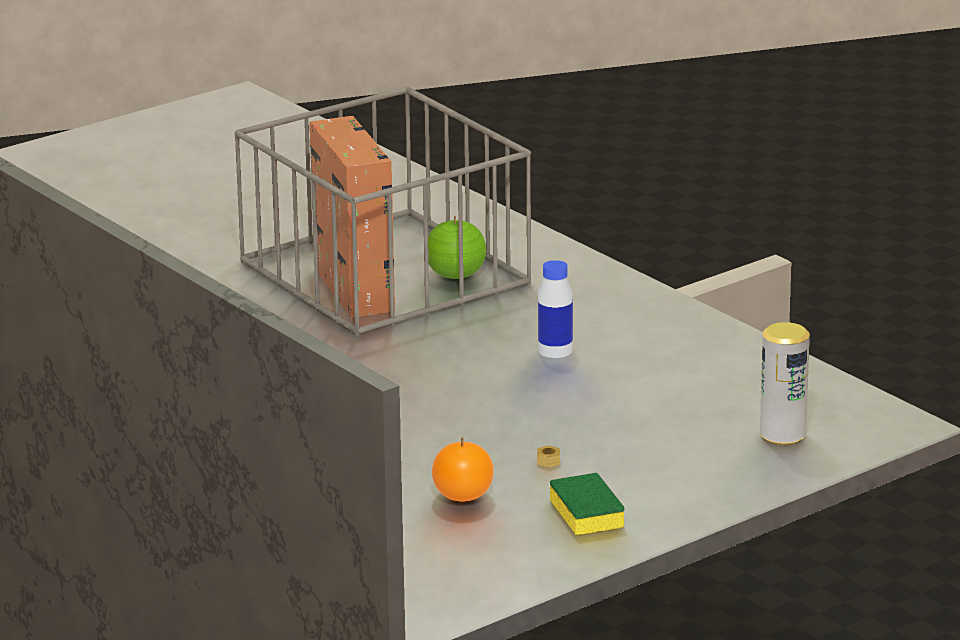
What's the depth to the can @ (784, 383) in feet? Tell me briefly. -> That's 12.1 feet.
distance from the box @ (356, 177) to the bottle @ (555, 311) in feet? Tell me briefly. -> 1.0 feet
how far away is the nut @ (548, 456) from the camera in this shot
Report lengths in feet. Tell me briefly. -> Maybe 12.1 feet.
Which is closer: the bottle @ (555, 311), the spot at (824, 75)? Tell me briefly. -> The bottle @ (555, 311) is closer.
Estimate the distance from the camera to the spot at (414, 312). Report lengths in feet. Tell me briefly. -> I'd estimate 13.3 feet.
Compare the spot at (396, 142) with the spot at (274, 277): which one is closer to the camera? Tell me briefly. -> Going with the spot at (274, 277).
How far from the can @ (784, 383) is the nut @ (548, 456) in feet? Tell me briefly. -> ~0.9 feet
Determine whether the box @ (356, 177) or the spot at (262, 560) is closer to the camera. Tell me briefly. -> It looks like the spot at (262, 560) is nearer.
